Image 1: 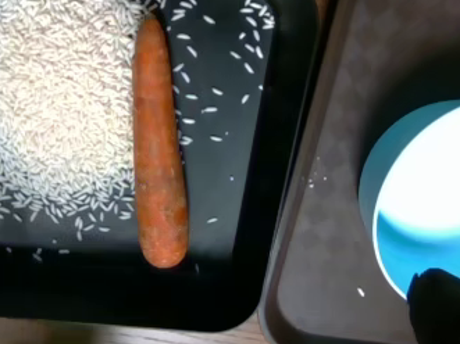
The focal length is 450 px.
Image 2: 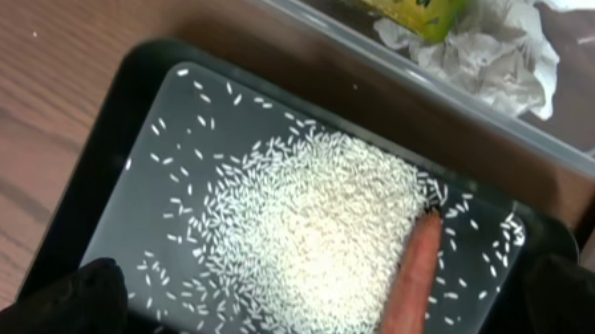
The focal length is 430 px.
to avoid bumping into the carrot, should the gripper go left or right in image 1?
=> Right
